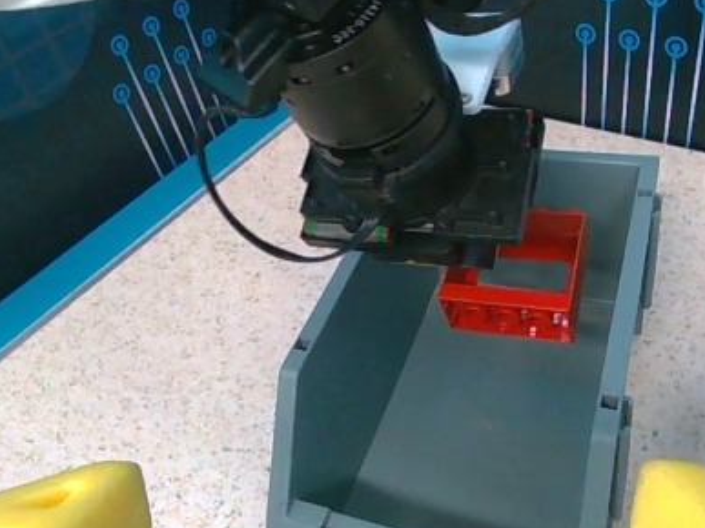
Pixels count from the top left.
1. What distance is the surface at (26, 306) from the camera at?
61 cm
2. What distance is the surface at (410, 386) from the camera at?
45 cm
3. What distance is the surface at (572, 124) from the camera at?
63 cm
